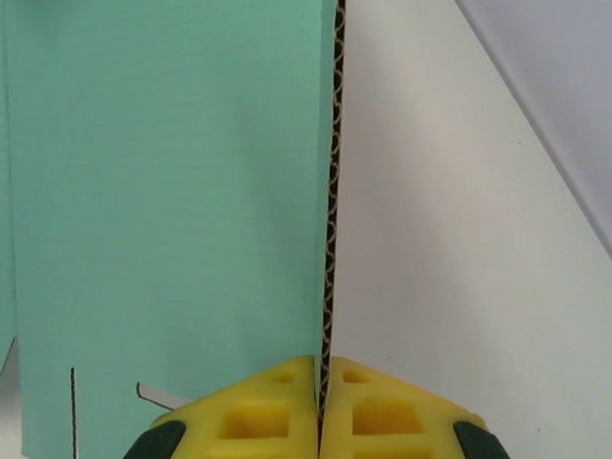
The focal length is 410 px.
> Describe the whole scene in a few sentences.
A yellow gripper reaches in from the bottom of the view, with its two fingers closed around the edge of a green corrugated cardboard panel. The green cardboard fills most of the left side and has a few slots cut into it near the bottom. To the right is a plain white surface, with a greyish area beyond it in the upper corner.
> How far away does pixel 209,426 sit from the point where this was shot (mm)? Roughly is fine.
Maybe 64 mm.
> Checking: how far is pixel 548,111 from my camera right now (mm)? Roughly is fine.
It's roughly 466 mm from the lens.
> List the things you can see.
Two yellow gripper fingers with dark parts at their sides, green corrugated cardboard, a white surface and a greyish area in the corner.
> distance camera the point at pixel 167,179
Give it in mm. Roughly is fine.
Estimated at 136 mm.
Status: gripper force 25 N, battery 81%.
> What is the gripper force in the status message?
The gripper force is 25 N.
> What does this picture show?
It shows a yellow two-fingered gripper holding the edge of a piece of green corrugated cardboard over a white surface.
